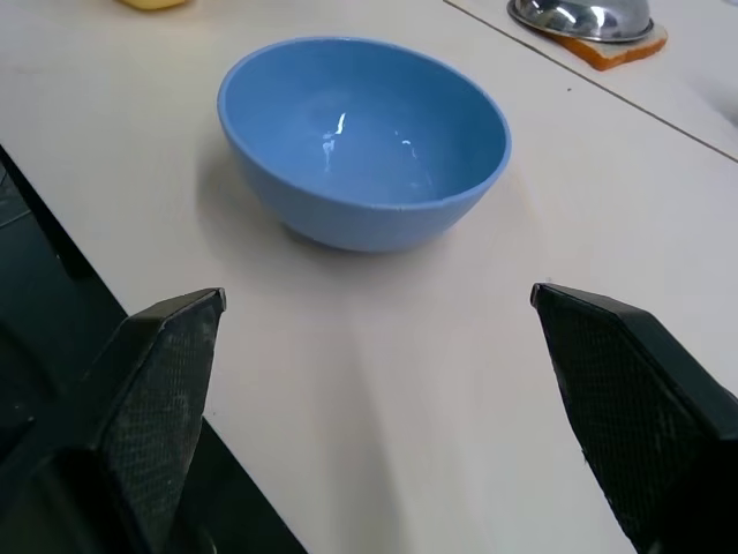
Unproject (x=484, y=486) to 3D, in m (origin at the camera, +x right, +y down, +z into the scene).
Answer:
(0.047, 0.080, 0.173)

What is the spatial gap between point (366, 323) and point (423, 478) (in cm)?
7.0

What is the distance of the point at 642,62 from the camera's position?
0.448 metres

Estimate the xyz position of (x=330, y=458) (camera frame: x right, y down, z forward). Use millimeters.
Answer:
(-12, 69, 172)

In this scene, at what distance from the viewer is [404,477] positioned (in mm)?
171

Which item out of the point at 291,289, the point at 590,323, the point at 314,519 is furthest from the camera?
the point at 291,289

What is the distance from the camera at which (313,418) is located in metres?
0.180

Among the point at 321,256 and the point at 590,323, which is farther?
the point at 321,256

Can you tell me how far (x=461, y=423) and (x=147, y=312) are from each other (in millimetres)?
141

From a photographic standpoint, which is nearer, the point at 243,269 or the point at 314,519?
the point at 314,519

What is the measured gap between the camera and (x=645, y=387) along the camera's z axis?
0.065 m

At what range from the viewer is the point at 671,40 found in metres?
0.495

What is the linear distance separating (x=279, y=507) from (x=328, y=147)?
18.7 centimetres

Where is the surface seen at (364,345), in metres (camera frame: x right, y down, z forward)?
(0.001, 0.031, 0.203)

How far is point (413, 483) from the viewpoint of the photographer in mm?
171

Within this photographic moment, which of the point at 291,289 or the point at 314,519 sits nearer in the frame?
the point at 314,519

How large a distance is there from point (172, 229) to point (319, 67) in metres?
0.118

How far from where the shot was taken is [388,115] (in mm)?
270

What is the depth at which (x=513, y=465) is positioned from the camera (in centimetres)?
17.9

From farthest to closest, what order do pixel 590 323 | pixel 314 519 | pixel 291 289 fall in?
1. pixel 291 289
2. pixel 314 519
3. pixel 590 323

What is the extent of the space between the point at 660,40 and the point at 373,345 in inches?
19.27

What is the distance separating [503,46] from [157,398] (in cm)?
44.7

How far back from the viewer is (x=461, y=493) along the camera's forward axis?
0.170m
